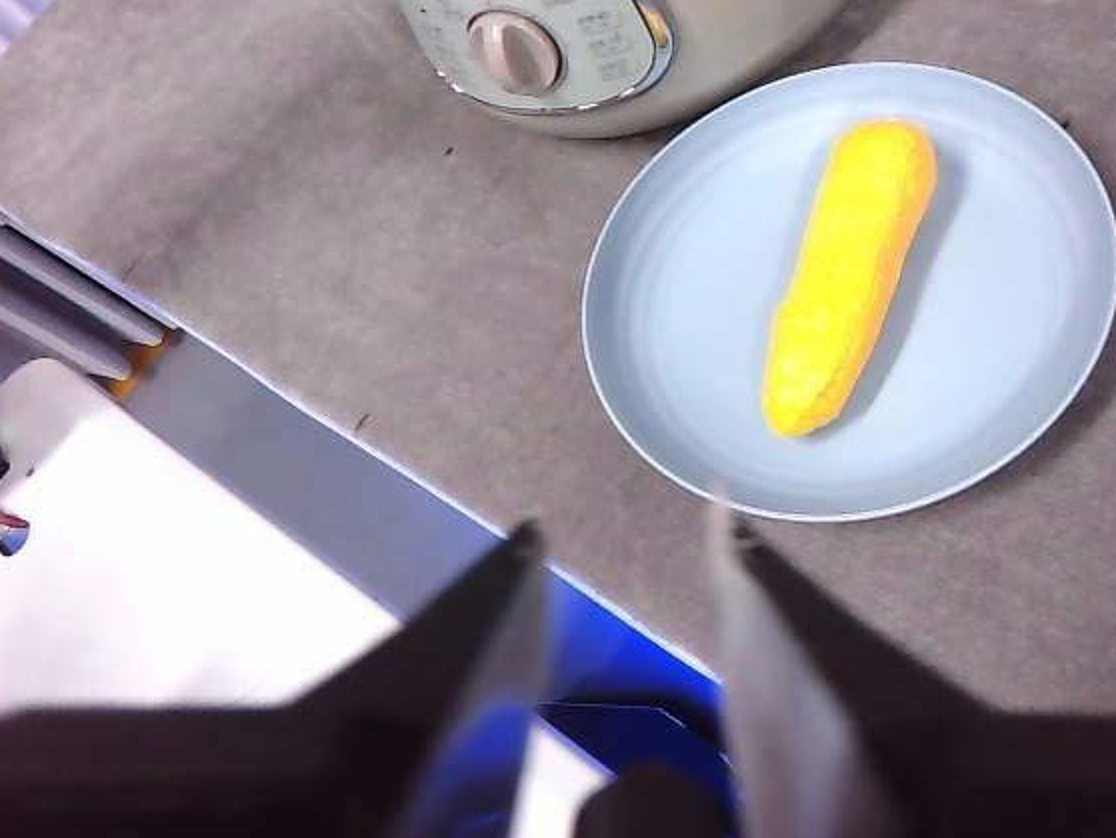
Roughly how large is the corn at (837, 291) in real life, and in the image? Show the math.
Real size ≈ 12.7 cm
Opposite edges: (786, 434), (899, 122)
Size in pixels = √((899 − 786)² + (434 − 122)²) = 332 px
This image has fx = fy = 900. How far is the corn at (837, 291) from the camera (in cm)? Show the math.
Distance from the camera = focal length × real size / size in pixels = 900 × 12.7 / 332 = 34.4 cm
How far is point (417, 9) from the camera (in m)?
0.38
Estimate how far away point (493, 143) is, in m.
0.47
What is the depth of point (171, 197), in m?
0.55
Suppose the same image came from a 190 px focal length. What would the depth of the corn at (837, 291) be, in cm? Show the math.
Distance from the camera = focal length × real size / size in pixels = 190 × 12.7 / 332 = 7.3 cm
